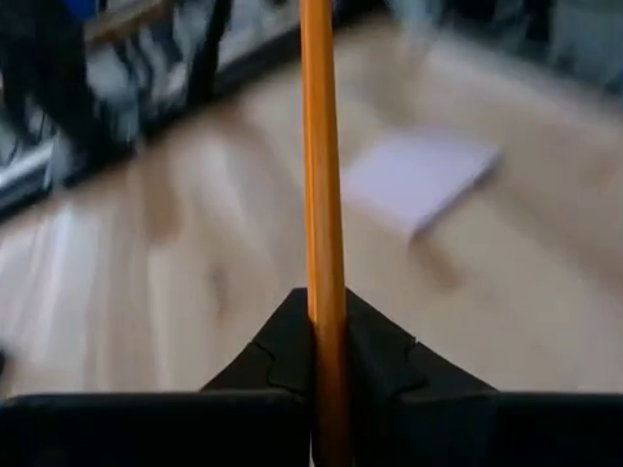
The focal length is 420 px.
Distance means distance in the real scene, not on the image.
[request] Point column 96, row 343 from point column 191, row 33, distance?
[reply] approximately 351 mm
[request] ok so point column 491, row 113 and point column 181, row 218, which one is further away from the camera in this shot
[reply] point column 181, row 218
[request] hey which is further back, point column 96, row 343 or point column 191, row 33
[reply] point column 191, row 33
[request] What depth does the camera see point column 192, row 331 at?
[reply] approximately 265 mm
